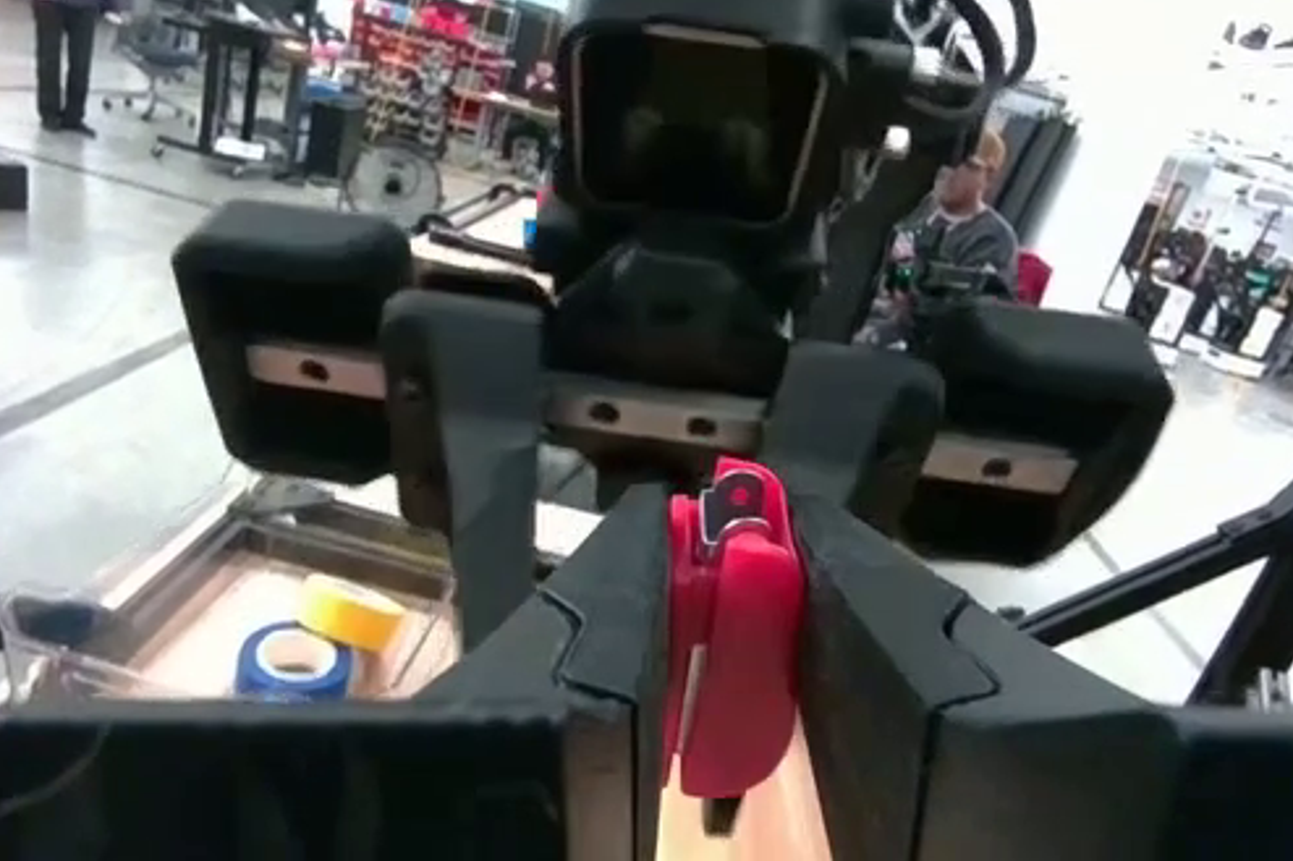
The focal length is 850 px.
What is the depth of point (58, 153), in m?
4.68
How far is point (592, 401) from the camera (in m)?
0.17
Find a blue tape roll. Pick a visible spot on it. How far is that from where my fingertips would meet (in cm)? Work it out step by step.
Where the fingertips would meet: pixel (725, 546), depth ≈ 11.0 cm
Blue tape roll: pixel (294, 666), depth ≈ 48.7 cm
Ahead = object depth - fingertip depth = 48.7 - 11.0 = 37.7 cm
Right of the fingertips ≈ -21.3 cm
Down from the fingertips ≈ 13.6 cm
Straight-line distance = sqrt(ahead^2 + right^2 + down^2) = sqrt(37.7^2 + (-21.3)^2 + 13.6^2) = 45.4 cm
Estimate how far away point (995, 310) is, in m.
0.17
